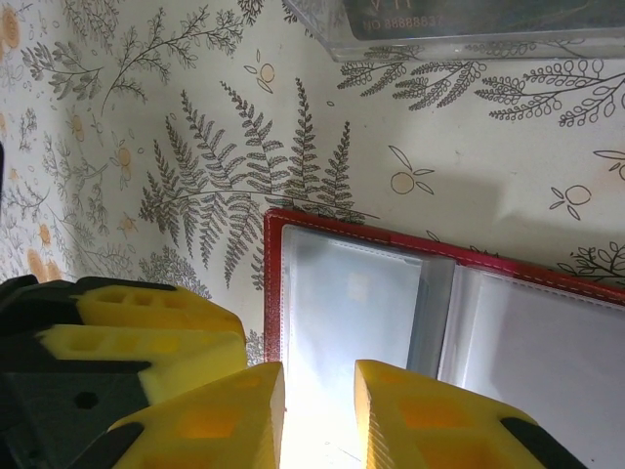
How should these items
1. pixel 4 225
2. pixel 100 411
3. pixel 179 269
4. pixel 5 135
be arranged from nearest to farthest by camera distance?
pixel 100 411 < pixel 179 269 < pixel 5 135 < pixel 4 225

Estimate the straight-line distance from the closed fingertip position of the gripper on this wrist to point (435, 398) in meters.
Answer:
0.031

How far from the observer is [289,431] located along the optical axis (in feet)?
0.669

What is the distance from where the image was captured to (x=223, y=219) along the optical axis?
0.194 m

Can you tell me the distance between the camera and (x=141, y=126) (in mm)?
217

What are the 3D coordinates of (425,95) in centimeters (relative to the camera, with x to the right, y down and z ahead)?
(3.6, -4.5, 12.3)

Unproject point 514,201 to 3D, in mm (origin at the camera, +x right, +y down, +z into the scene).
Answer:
(61, -10, 116)

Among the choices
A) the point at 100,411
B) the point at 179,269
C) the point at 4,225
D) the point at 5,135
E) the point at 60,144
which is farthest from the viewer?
the point at 4,225

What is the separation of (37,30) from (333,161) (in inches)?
9.97

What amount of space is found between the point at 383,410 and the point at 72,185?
300 millimetres

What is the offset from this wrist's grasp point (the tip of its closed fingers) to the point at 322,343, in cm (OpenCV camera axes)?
(0.2, 1.0, 6.5)

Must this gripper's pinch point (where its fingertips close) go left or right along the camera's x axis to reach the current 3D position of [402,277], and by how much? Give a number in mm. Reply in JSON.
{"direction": "right", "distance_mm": 29}

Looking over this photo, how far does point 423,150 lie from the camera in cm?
12.8

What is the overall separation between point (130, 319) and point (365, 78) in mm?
124

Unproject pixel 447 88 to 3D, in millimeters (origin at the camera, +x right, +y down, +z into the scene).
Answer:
(42, -46, 119)

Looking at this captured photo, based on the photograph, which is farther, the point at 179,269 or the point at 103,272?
the point at 103,272

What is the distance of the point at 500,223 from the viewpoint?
11.9cm

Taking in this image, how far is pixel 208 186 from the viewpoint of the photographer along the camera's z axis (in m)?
0.195

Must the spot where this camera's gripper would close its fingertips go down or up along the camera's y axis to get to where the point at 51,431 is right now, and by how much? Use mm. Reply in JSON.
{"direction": "down", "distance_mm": 21}

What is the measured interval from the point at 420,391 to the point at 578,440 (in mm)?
78

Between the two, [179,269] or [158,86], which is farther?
[179,269]

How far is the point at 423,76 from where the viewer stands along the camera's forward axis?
0.122 m

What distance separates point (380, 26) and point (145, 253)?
0.647 feet

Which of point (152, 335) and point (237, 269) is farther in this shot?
point (237, 269)

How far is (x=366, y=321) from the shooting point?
0.470ft

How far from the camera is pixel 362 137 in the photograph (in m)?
0.140
